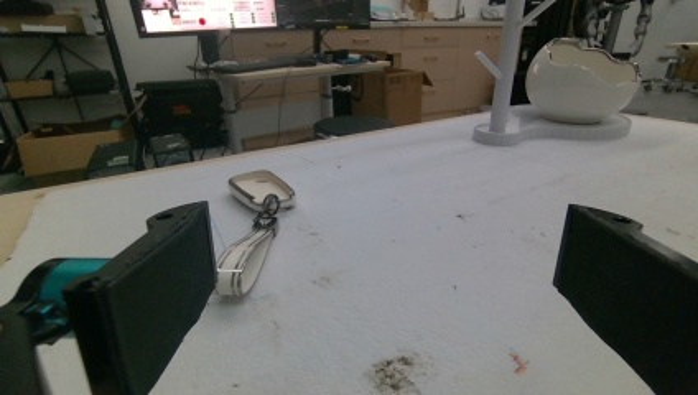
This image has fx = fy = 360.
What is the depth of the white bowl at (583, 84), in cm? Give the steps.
True size ≈ 12.7 cm
Opposite edges: (531, 66), (625, 105)
Apparent size = √((625 - 531)² + (105 - 66)²) = 102 px
Distance from the camera = focal length · true size / apparent size = 360 · 12.7 / 102 = 44.8 cm
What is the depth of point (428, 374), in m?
0.153
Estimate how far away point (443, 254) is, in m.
0.235
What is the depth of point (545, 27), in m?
2.553
